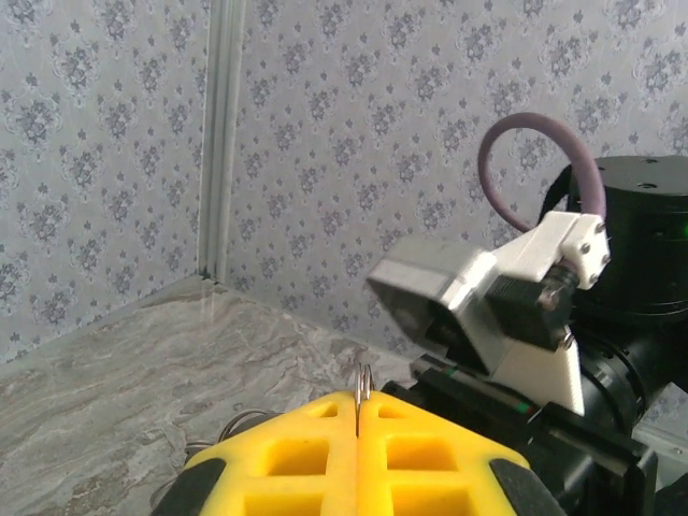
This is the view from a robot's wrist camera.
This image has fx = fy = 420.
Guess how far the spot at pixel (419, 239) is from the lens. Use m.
0.146m
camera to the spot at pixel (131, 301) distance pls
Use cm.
72.9cm
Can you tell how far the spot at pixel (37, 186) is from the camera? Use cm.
52.8cm
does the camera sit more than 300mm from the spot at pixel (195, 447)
yes
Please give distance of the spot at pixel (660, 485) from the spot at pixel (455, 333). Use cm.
63.7cm
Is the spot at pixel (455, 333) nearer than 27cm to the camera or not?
yes
